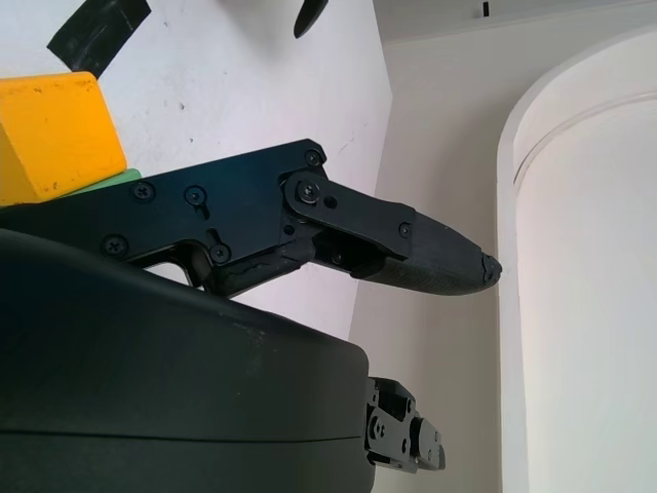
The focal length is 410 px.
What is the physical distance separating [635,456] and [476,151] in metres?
0.729

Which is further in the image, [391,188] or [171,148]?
[391,188]

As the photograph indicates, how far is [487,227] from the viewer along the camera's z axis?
949 millimetres

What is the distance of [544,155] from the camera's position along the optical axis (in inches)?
43.09

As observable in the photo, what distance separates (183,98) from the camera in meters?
0.308

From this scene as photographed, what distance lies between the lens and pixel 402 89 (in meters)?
1.188

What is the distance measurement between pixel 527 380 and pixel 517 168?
0.544m

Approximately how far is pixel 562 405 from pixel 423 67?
0.985 m

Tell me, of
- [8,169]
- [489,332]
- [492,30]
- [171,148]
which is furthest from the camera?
[492,30]

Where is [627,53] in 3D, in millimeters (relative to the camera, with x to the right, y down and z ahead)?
(740, -493, 1018)

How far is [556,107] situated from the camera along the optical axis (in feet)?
3.604

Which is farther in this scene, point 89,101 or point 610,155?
point 610,155

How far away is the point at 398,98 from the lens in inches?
46.03

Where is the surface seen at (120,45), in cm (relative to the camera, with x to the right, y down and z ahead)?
(-13.7, -12.8, 25.3)

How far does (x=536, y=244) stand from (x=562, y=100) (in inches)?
17.32

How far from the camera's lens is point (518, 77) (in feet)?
3.796

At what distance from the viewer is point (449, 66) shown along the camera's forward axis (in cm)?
121.5

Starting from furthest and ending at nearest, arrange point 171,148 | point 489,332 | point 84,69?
point 489,332, point 171,148, point 84,69

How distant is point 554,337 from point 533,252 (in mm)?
212

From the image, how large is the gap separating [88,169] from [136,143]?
0.091 metres

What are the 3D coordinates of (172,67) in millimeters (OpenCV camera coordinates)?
(-121, -133, 296)

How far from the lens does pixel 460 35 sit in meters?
1.273

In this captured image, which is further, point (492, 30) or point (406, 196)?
point (492, 30)
